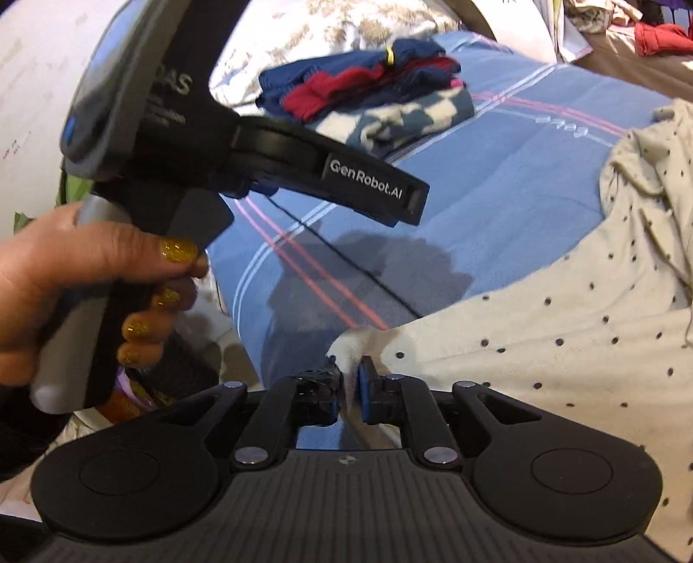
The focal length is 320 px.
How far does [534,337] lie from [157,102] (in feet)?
0.611

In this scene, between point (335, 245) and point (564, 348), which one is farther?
point (335, 245)

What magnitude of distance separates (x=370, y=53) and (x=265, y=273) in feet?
0.985

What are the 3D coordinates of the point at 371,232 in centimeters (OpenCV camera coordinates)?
(1.8, -4.0, 26.1)

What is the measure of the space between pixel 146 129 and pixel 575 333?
207mm

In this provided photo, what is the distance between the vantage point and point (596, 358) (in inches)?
4.95

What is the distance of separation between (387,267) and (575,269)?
0.131 metres

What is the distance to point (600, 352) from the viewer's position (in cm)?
12.7

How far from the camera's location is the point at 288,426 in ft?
0.227

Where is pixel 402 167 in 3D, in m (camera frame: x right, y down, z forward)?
(0.054, -0.115, 0.312)

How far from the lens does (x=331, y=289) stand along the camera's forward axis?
236 millimetres

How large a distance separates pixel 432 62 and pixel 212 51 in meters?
0.356

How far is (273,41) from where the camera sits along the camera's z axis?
1.919ft

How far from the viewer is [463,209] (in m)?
0.243

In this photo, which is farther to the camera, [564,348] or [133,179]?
[564,348]

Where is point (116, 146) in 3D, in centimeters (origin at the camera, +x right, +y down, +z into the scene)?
(-6.5, -3.7, 6.6)

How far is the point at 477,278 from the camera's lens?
0.198 meters

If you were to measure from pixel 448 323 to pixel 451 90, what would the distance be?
32.9cm

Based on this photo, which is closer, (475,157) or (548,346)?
(548,346)

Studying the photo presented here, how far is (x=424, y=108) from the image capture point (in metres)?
0.328

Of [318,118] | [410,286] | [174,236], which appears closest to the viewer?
[174,236]

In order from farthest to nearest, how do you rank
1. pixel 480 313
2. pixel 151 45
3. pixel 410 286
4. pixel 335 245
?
1. pixel 335 245
2. pixel 410 286
3. pixel 480 313
4. pixel 151 45

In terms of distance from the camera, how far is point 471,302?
17.5 cm
